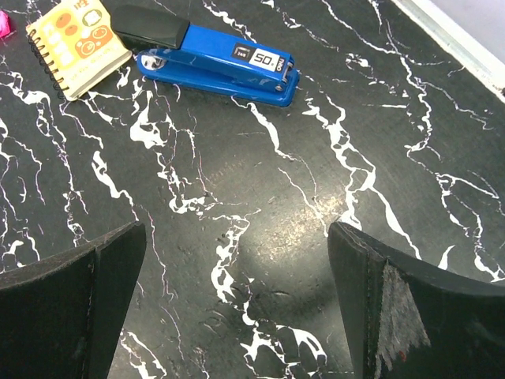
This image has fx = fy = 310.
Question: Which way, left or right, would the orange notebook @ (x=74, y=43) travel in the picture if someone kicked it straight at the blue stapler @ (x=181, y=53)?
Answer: Right.

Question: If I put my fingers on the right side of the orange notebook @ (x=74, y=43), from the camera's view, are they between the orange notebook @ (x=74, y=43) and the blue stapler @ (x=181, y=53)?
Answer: Yes.

